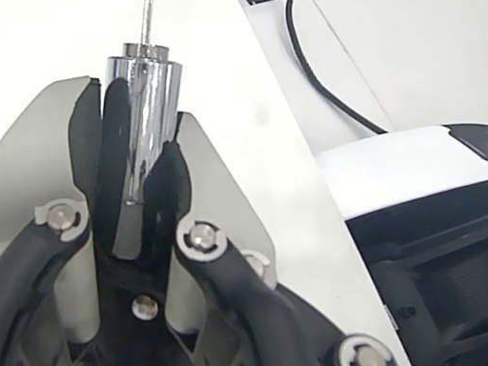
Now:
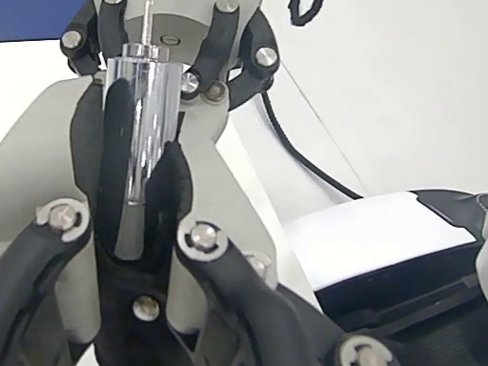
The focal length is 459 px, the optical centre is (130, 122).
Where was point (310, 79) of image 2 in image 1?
[336, 10]
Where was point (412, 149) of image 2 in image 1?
[444, 85]
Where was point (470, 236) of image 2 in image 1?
out of view
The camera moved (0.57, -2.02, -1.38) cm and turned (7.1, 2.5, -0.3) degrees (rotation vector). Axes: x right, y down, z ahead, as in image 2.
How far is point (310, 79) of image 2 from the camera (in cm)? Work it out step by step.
Match in image 1: (336, 10)
Lens distortion: small
With the camera's turn undone = (336, 10) rotated by (-7.1, -2.5, 0.3) degrees = (309, 71)
Shift in y = 71 − 79 = -8 px, too small to triangulate
Depth ≈ 162.6 cm
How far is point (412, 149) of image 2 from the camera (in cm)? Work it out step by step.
Match in image 1: (444, 85)
Lens distortion: too large to triangulate
Depth ≈ 147.2 cm
